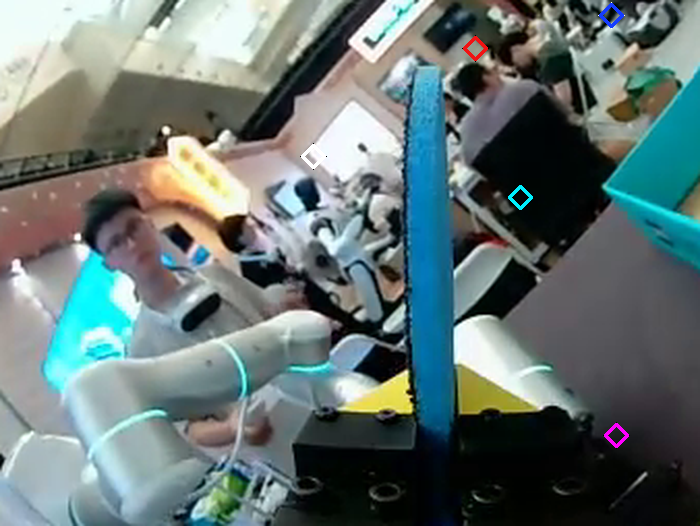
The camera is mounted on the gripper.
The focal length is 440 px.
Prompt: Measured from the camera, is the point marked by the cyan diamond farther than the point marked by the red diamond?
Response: nope

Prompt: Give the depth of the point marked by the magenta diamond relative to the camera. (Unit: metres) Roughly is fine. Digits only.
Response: 0.4

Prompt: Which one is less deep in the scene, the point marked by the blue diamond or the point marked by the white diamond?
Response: point marked by the blue diamond

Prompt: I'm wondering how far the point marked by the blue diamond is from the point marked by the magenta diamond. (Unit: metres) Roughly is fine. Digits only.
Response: 4.5

